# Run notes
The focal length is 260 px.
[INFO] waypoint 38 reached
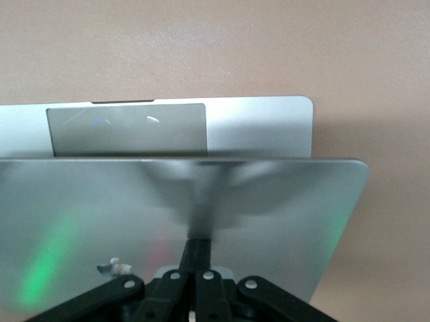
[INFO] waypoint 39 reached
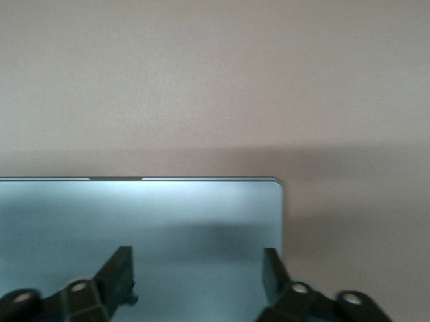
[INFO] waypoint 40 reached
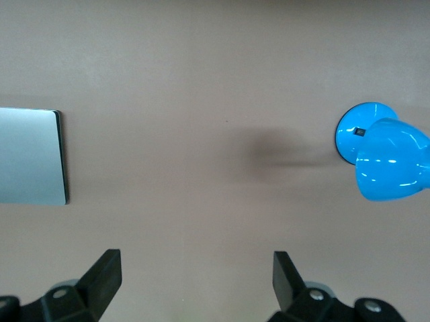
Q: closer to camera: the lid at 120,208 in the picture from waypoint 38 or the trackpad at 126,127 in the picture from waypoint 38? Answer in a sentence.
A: Looking at the lid at 120,208 in the picture from waypoint 38 and the trackpad at 126,127 in the picture from waypoint 38, the camera sits closer to the lid.
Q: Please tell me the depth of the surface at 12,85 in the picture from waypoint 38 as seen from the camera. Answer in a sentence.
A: The camera's distance to the surface at 12,85 in the picture from waypoint 38 comes out to 22.2 centimeters.
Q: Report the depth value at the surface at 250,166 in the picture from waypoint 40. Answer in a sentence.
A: The z-distance from the camera to the surface at 250,166 in the picture from waypoint 40 is 58.2 centimeters.
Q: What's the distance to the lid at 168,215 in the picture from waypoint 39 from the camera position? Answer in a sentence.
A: The lid at 168,215 in the picture from waypoint 39 appears at a camera distance of 24.4 centimeters.
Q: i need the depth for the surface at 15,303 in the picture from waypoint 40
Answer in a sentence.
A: The z-distance from the camera to the surface at 15,303 in the picture from waypoint 40 is 10.6 centimeters.
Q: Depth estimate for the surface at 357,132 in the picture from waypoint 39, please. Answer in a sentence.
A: From the look of it, the surface at 357,132 in the picture from waypoint 39 is 22.9 centimeters from the camera.
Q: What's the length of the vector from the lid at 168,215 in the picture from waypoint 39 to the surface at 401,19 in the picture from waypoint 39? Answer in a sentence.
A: The straight-line distance between the lid at 168,215 in the picture from waypoint 39 and the surface at 401,19 in the picture from waypoint 39 is 26.3 centimeters.
